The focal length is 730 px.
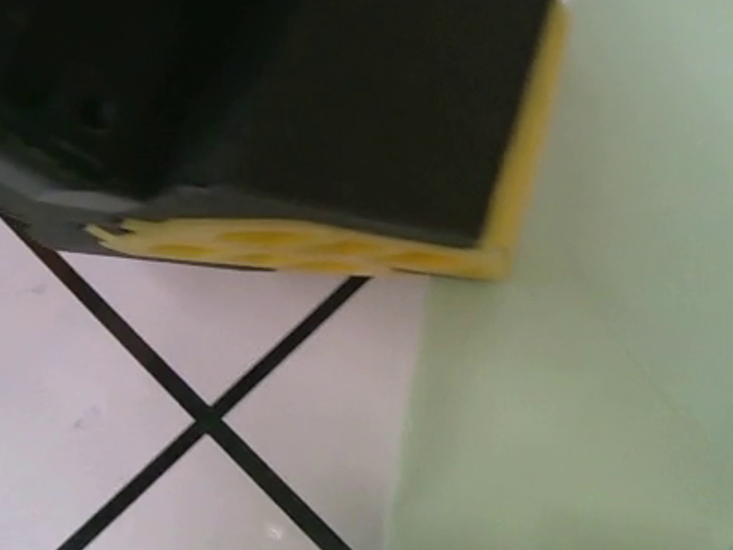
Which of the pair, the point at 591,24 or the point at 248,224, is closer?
the point at 248,224

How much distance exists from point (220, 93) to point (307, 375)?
91 millimetres

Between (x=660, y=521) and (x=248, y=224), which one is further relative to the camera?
(x=660, y=521)

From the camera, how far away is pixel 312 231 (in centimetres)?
7.6

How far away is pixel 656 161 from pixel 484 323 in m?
0.057

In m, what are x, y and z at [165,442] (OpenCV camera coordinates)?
(-0.040, 0.033, 0.143)

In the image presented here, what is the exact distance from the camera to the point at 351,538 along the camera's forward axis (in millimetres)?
131

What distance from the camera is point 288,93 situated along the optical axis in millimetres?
64

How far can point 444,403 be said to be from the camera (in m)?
0.143

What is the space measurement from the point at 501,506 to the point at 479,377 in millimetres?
26

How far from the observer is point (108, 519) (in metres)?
0.135

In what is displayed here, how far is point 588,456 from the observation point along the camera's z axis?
13.6 centimetres

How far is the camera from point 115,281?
0.531ft

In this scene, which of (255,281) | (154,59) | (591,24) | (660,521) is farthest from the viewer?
(591,24)

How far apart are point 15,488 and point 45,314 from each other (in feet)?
0.128

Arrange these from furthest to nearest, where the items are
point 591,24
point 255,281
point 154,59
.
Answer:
point 591,24, point 255,281, point 154,59

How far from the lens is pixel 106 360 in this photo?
6.00 inches

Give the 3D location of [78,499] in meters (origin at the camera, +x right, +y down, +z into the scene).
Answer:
(-0.057, 0.044, 0.138)

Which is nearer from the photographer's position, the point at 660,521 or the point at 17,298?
the point at 660,521

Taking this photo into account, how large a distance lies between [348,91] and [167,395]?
98 millimetres

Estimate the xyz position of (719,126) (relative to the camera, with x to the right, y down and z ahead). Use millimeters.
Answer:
(80, -34, 171)

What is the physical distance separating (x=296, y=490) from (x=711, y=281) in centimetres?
9.5

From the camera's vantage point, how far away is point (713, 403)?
139 mm
